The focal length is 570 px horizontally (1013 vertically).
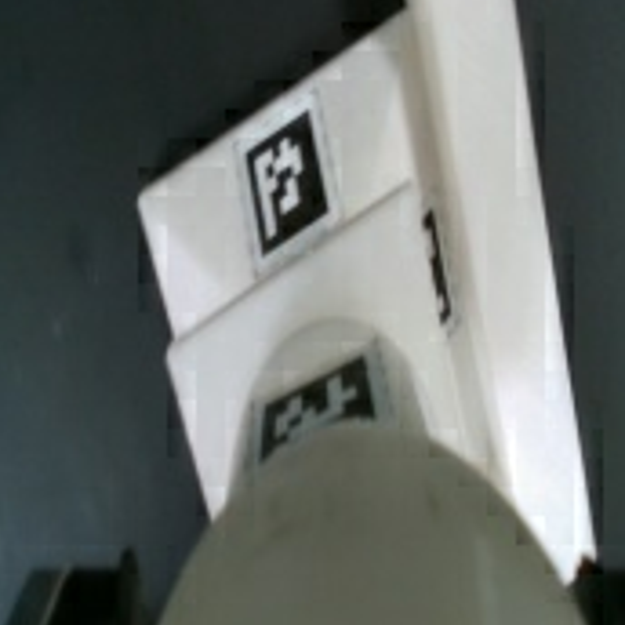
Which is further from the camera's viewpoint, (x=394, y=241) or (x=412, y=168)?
(x=412, y=168)

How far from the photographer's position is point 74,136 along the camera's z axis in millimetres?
174

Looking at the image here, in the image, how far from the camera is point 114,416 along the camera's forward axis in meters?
0.189

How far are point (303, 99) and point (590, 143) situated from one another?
92 mm

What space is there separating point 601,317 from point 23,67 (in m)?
0.187

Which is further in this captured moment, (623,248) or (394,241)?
(623,248)

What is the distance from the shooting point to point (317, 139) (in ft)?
0.538

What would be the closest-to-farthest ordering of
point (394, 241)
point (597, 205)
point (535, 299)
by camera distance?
point (394, 241), point (535, 299), point (597, 205)

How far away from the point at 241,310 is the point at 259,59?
0.066 m

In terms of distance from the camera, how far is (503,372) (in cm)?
16.2

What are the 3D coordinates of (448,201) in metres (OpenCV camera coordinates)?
(0.039, -0.018, 0.164)

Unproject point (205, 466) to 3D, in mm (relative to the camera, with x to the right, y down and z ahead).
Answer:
(-24, 19, 127)

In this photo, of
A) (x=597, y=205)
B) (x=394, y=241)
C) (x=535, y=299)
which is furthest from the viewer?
(x=597, y=205)

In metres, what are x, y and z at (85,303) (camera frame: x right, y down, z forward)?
(-0.072, -0.002, 0.182)

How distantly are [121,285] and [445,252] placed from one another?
101 millimetres

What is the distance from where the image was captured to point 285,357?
12.0 centimetres

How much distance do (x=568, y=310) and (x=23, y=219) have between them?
0.573 feet

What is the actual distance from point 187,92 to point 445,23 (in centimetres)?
7.7

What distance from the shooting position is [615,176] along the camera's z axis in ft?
0.602

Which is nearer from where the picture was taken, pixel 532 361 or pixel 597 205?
pixel 532 361

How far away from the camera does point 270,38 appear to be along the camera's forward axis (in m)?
0.172

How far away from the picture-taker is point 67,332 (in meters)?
0.184

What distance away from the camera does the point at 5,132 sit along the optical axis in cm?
17.3
